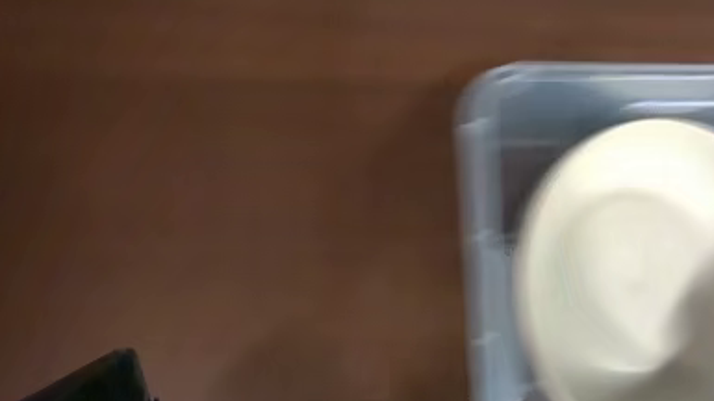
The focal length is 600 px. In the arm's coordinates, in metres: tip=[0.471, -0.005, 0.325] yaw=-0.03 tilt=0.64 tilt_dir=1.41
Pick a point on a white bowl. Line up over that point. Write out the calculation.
White bowl: pixel (666, 264)
Where the gripper would land: (395, 300)
Offset right in the picture ≈ 0.186 m
Offset up in the picture ≈ 0.026 m
Picture right, in the arm's axes = (cos(yaw), sin(yaw)) = (cos(-0.03), sin(-0.03)) = (1.000, -0.030)
Picture up, in the arm's axes = (-sin(yaw), cos(yaw)) = (0.030, 1.000)
Move = offset right × picture right + offset up × picture up = 0.186 × (1.000, -0.030) + 0.026 × (0.030, 1.000) = (0.187, 0.020) m
Goal = tip + move = (0.471, -0.005) + (0.187, 0.020) = (0.658, 0.015) m
Distance to move = √(0.187² + 0.020²) = 0.188 m
Lined up already (within 0.02 m)? 0.188 ≥ 0.02, so no
